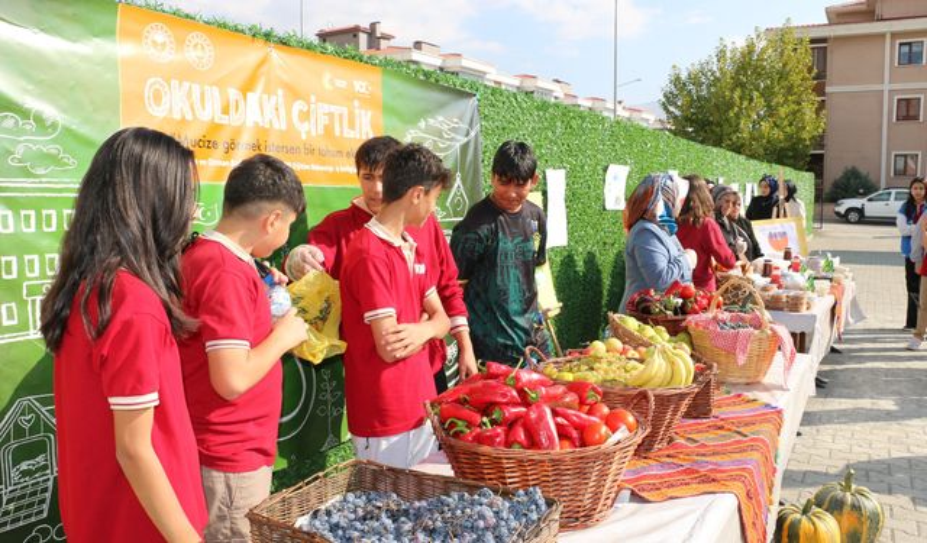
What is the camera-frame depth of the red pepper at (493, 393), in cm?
229.9
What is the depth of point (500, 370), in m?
2.54
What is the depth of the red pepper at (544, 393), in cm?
234.8
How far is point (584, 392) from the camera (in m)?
2.46
